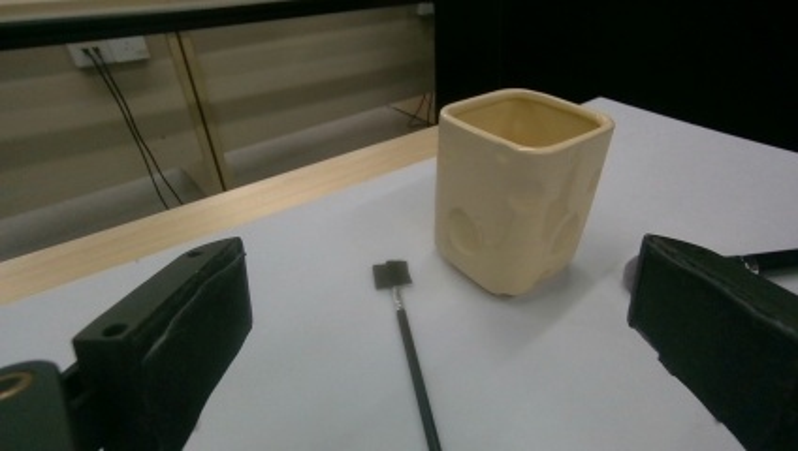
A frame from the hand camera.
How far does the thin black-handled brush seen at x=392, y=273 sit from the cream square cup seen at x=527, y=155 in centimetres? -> roughly 12.7 cm
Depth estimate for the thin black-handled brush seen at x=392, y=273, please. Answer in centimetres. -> roughly 28.5 cm
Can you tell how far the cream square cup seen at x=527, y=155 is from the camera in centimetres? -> roughly 20.1 cm
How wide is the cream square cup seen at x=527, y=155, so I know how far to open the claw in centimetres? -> roughly 9.6 cm
